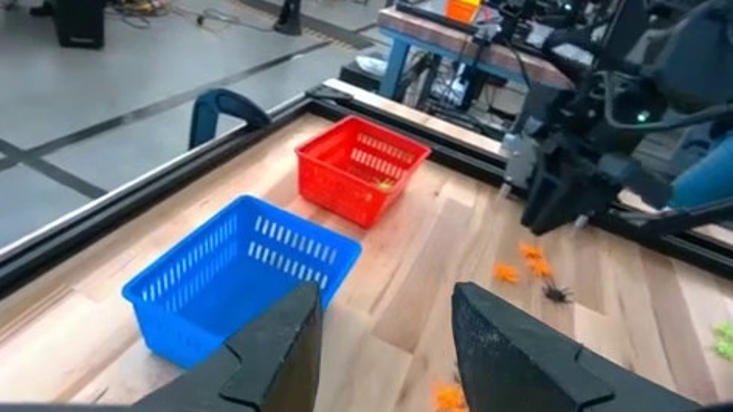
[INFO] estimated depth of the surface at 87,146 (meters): 2.100
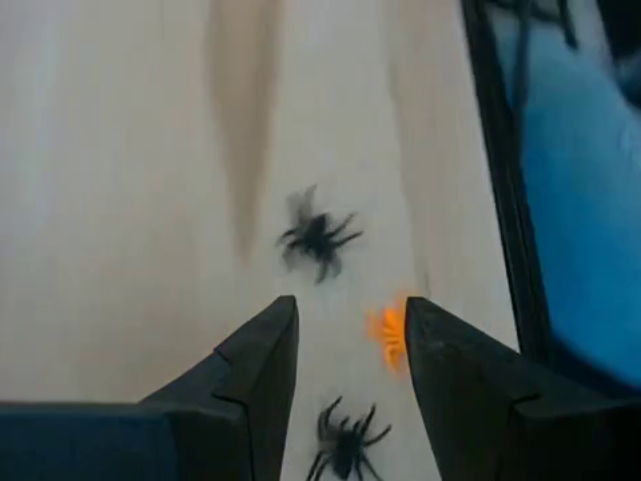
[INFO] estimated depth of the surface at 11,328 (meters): 0.119
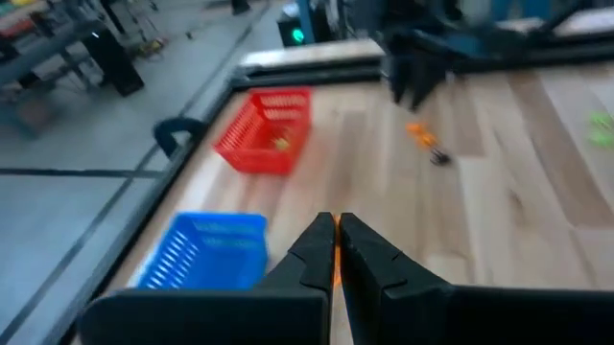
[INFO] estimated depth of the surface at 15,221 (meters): 1.950
